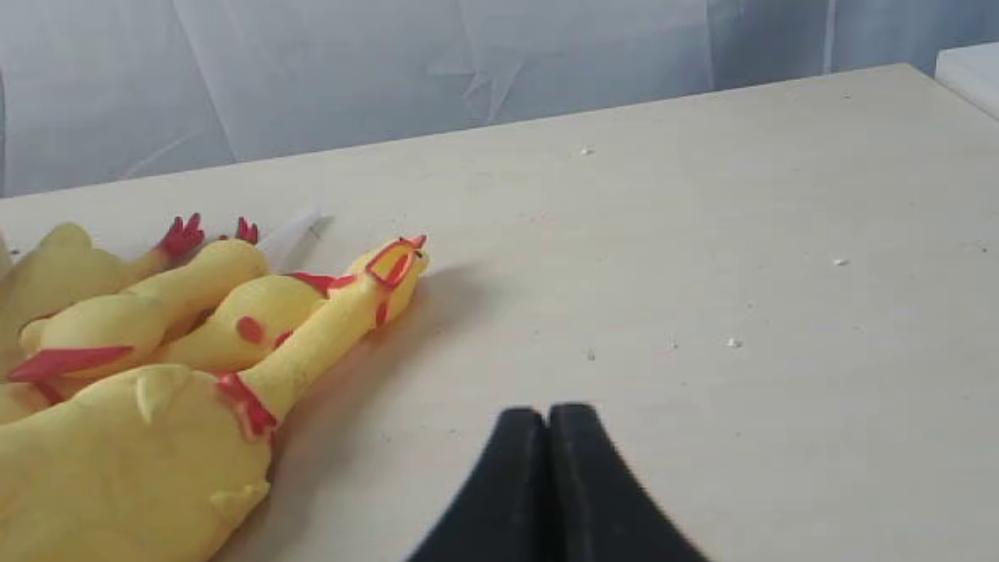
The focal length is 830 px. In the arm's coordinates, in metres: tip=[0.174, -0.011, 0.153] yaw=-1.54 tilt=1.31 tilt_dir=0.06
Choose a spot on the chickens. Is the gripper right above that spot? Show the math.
Chickens: pixel (127, 466)
Spot straight below the gripper: below the picture
Gap right in the picture: about -0.163 m
Gap up in the picture: about 0.125 m
Picture right, in the arm's axes = (cos(yaw), sin(yaw)) = (cos(-1.54), sin(-1.54)) = (0.031, -1.000)
Picture up, in the arm's axes = (-sin(yaw), cos(yaw)) = (1.000, 0.031)
Move = gap right * picture right + gap up * picture up = -0.163 * (0.031, -1.000) + 0.125 * (1.000, 0.031) = (0.120, 0.167) m
Target = tip + move = (0.174, -0.011) + (0.120, 0.167) = (0.294, 0.156) m
Distance to move = sqrt(0.120^2 + 0.167^2) = 0.206 m
Lined up (within 0.02 m)? 0.206 >= 0.02, so no
